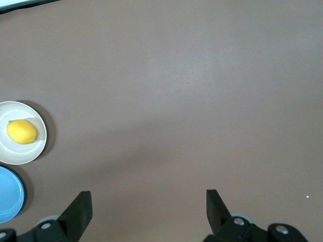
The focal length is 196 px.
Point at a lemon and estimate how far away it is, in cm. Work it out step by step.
Location: (22, 131)
Opposite edges: (16, 142), (27, 121)
Size in the image = √((27 − 16)² + (142 − 121)²) = 24 px
True size ≈ 6.6 cm
Depth = focal length × true size ÷ size in the image = 196 × 6.6 ÷ 24 = 53.9 cm
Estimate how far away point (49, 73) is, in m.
0.594
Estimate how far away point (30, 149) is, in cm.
60.4
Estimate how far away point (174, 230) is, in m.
0.645
